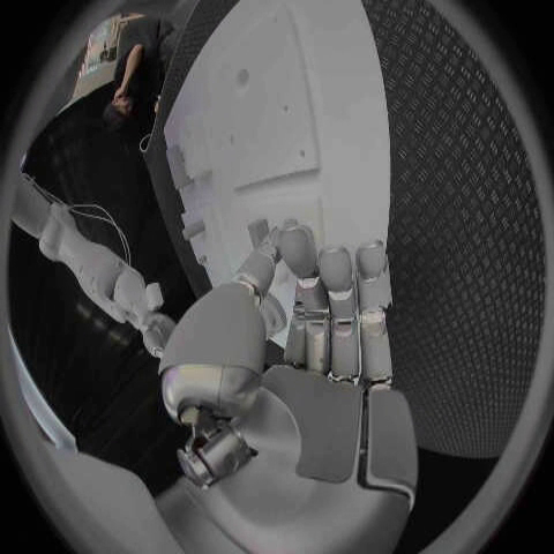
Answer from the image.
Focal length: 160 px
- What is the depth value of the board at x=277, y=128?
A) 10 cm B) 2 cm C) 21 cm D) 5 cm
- A) 10 cm
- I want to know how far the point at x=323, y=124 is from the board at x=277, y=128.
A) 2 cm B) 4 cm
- B) 4 cm
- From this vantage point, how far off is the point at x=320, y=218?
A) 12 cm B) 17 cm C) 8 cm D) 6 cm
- A) 12 cm
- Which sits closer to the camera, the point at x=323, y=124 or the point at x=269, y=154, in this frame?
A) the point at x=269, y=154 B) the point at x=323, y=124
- B) the point at x=323, y=124
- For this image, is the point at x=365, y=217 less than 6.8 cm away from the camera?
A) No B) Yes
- A) No
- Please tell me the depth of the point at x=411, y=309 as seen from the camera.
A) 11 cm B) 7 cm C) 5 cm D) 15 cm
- A) 11 cm
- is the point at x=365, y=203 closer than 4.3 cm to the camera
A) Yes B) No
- B) No
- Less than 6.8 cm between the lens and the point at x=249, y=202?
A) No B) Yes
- A) No
